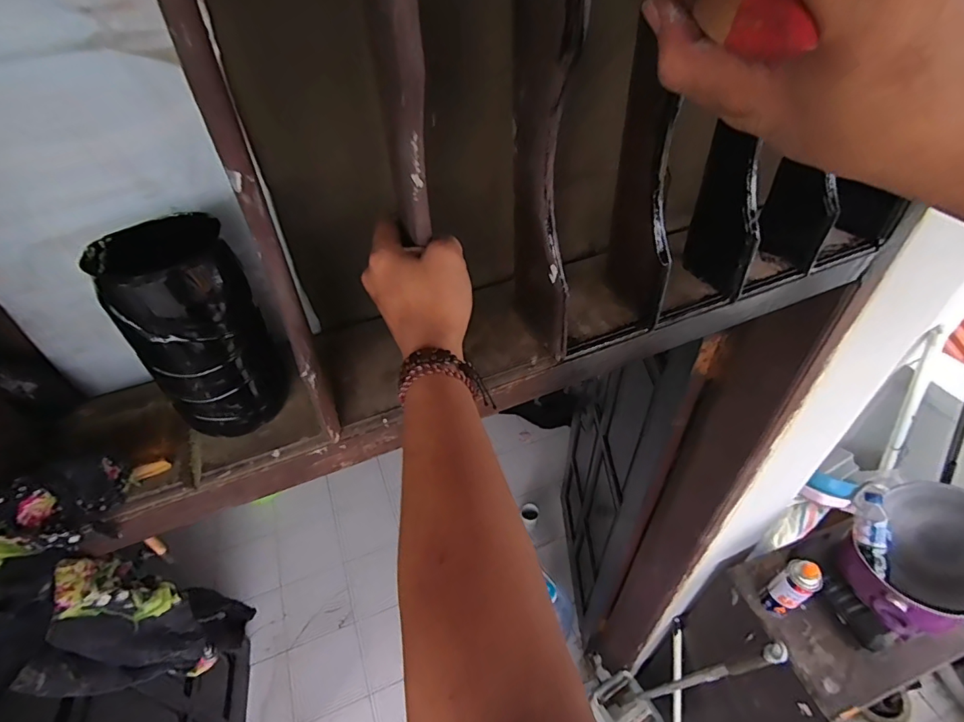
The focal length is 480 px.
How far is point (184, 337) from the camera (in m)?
0.31
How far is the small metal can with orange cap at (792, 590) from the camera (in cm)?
107.6
